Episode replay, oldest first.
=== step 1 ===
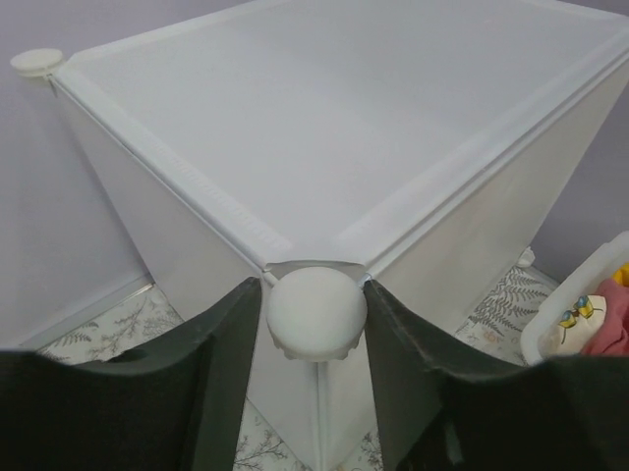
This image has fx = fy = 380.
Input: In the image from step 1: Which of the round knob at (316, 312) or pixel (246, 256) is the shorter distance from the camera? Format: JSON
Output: {"answer": "round knob at (316, 312)"}
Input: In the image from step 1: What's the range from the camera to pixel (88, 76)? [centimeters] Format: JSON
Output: {"answer_cm": 26.4}
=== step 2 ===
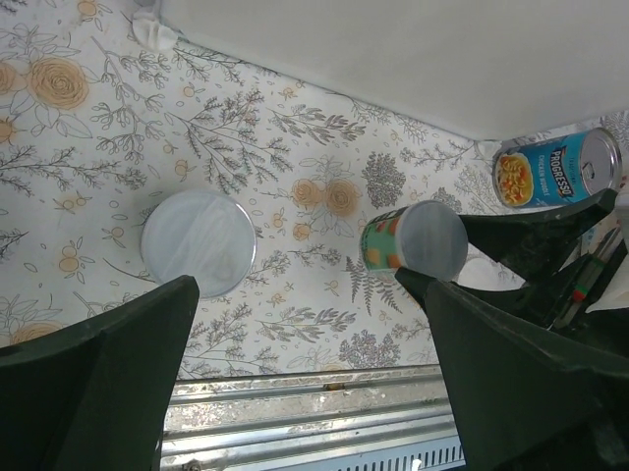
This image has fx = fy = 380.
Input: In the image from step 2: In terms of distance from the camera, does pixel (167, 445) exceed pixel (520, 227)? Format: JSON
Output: {"answer": true}
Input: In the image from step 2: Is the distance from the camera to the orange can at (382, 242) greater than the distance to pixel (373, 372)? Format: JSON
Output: {"answer": false}
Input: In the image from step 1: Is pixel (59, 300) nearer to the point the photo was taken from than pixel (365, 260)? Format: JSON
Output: {"answer": false}
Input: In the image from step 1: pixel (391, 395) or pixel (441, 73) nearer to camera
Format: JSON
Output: {"answer": "pixel (391, 395)"}
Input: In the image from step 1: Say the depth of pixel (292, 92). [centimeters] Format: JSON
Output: {"answer_cm": 24.7}
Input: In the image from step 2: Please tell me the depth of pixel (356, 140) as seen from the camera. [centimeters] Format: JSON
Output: {"answer_cm": 40.9}
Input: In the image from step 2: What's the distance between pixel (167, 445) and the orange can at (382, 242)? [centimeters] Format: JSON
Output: {"answer_cm": 25.2}
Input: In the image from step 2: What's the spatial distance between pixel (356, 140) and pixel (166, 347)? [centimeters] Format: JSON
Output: {"answer_cm": 33.2}
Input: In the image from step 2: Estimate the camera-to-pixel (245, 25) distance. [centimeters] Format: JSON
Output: {"answer_cm": 29.3}
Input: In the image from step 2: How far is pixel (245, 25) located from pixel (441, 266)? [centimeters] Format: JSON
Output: {"answer_cm": 24.4}
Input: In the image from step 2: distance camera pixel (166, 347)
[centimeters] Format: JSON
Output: {"answer_cm": 12.3}
